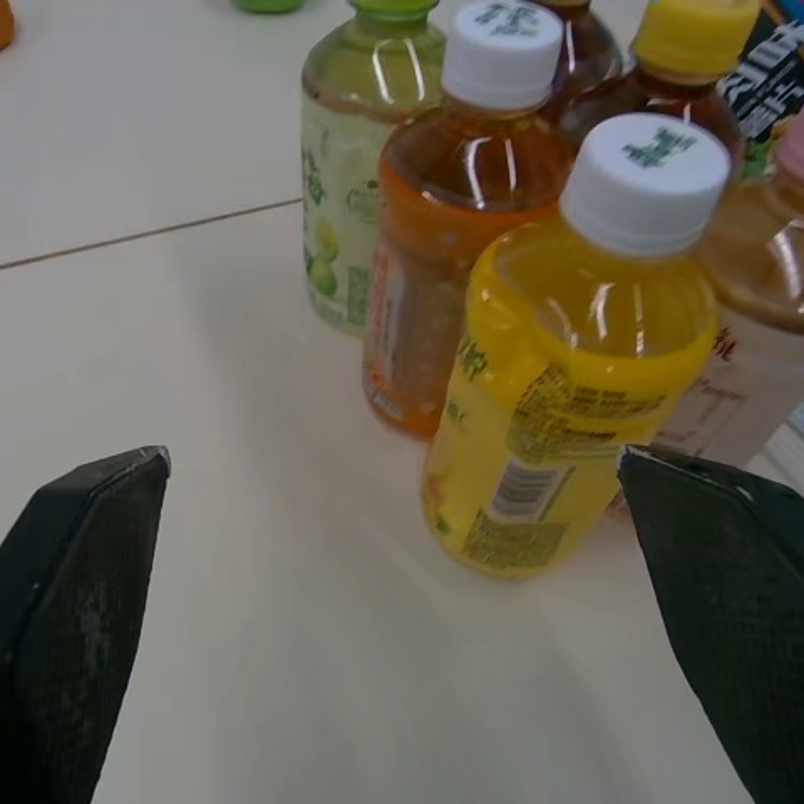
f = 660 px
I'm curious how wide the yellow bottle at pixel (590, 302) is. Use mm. Looks like 58 millimeters.
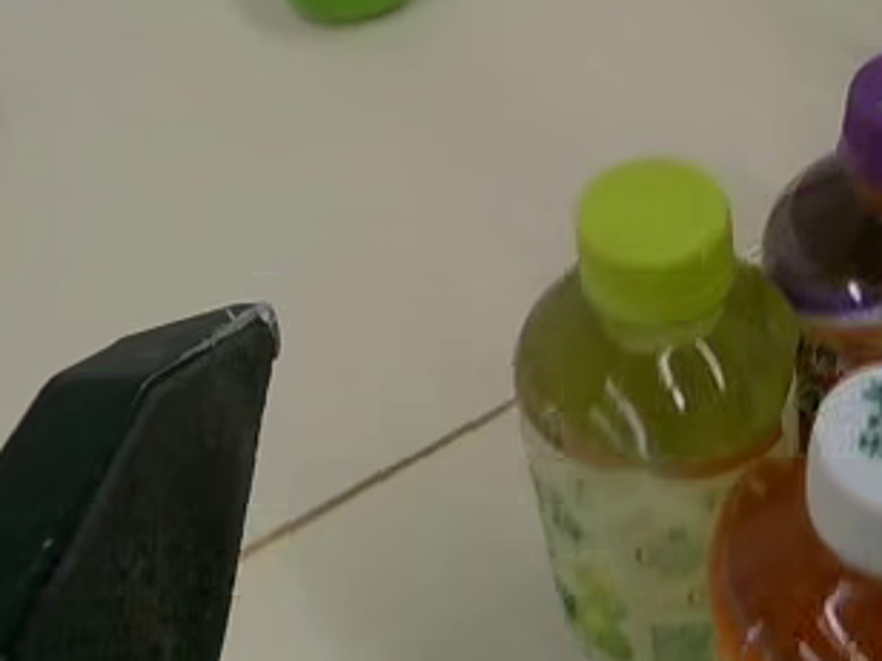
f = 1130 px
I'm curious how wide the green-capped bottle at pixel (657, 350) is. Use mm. Looks like 52 millimeters.
